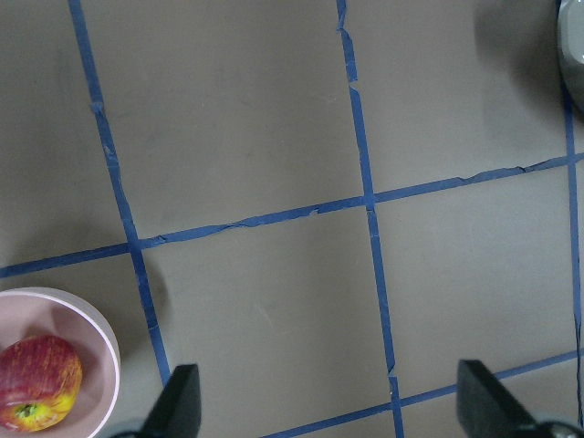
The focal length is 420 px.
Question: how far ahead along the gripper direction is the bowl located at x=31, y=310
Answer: 225 millimeters

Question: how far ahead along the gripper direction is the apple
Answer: 180 millimeters

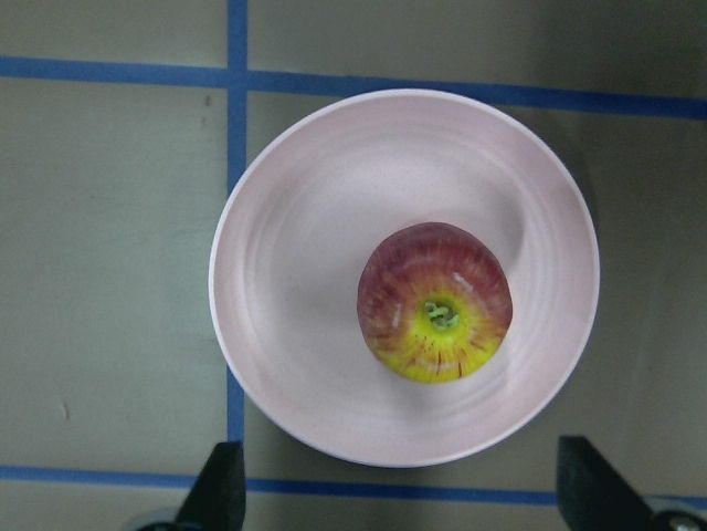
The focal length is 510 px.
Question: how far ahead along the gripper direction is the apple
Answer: 62 millimeters

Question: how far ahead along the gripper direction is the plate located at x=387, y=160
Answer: 116 millimeters

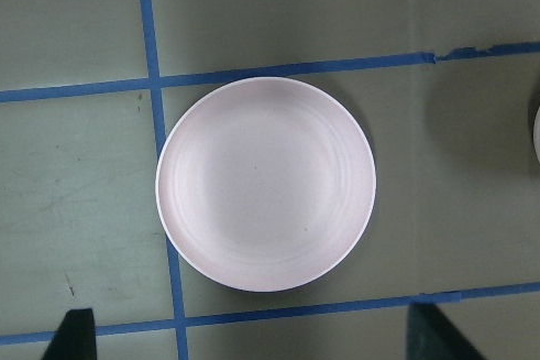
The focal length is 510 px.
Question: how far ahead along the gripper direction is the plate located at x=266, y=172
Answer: 322 millimeters

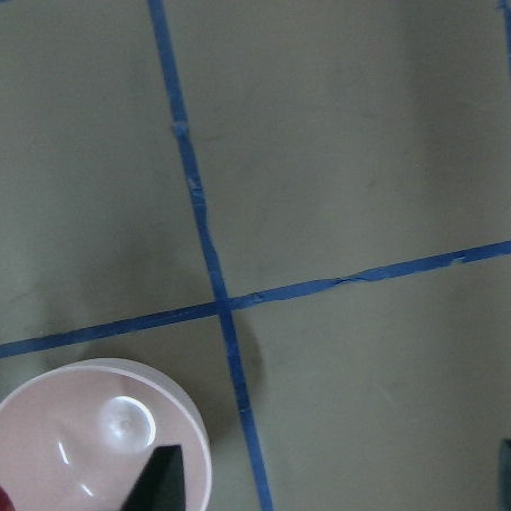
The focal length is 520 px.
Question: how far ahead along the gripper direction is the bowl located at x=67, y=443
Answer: 234 millimeters

